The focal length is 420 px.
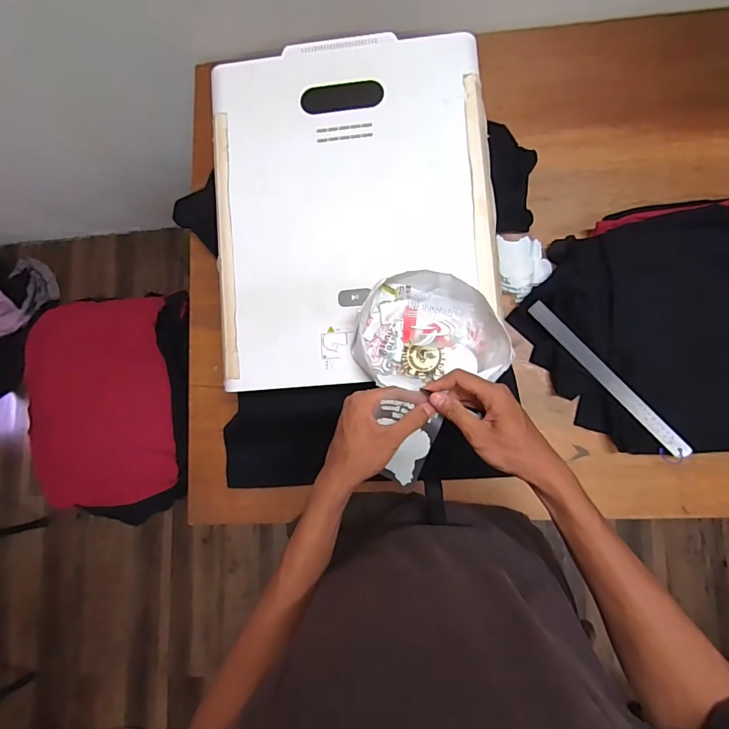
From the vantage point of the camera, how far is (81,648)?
1495 millimetres

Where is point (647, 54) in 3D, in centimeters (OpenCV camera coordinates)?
(50.8, -55.7, 75.7)

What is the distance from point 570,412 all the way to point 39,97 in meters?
2.099

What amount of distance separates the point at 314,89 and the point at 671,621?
76.6cm

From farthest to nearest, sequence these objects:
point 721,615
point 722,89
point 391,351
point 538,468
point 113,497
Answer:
point 721,615 → point 113,497 → point 722,89 → point 391,351 → point 538,468

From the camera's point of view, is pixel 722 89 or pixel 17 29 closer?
pixel 722 89

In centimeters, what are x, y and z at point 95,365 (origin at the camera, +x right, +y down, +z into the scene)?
(-63.4, 0.3, 99.5)

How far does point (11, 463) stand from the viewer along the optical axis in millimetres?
1594

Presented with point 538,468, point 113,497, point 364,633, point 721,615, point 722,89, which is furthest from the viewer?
point 721,615

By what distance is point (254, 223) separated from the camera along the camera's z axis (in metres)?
0.624

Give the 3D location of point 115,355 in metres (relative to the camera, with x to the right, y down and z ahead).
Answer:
(-0.582, -0.021, 0.986)

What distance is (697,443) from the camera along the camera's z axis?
2.376 ft

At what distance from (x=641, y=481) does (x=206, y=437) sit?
75.8cm

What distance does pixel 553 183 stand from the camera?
0.754 m

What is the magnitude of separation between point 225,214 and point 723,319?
817mm

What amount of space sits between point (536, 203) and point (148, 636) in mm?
1852

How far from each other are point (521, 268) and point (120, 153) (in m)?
1.787

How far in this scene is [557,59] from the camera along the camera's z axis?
0.770 metres

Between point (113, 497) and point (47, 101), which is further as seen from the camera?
point (47, 101)

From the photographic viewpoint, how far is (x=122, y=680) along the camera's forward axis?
151.6 centimetres

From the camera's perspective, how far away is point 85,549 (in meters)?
1.549

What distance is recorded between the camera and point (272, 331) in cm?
61.1

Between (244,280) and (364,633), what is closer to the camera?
(364,633)
